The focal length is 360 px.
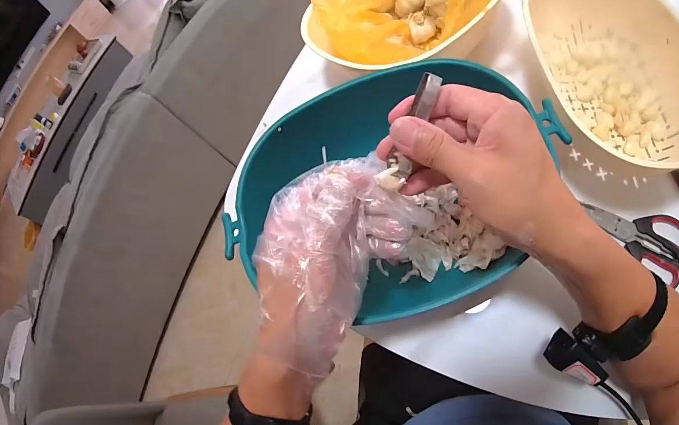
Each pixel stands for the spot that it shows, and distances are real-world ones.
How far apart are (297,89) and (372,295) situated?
351 mm

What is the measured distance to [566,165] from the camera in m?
0.361

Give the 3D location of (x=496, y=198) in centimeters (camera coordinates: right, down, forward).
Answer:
(8.9, -0.8, 18.9)

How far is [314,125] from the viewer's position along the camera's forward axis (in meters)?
0.376

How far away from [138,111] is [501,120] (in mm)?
1120

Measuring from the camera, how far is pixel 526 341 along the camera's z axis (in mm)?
327

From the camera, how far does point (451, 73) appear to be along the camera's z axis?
0.327 m

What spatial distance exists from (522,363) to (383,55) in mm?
389

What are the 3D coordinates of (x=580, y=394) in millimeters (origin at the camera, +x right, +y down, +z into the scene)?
(250, 203, 281)

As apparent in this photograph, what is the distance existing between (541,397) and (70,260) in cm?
120.3

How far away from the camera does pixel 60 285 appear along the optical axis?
2.824 ft

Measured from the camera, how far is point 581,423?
371 mm

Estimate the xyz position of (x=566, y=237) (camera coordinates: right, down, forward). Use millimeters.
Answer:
(136, 17, 183)

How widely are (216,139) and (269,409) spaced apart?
3.581ft

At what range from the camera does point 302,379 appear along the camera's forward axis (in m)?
0.248

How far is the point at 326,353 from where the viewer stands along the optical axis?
24.7 centimetres

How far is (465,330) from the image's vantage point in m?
0.357
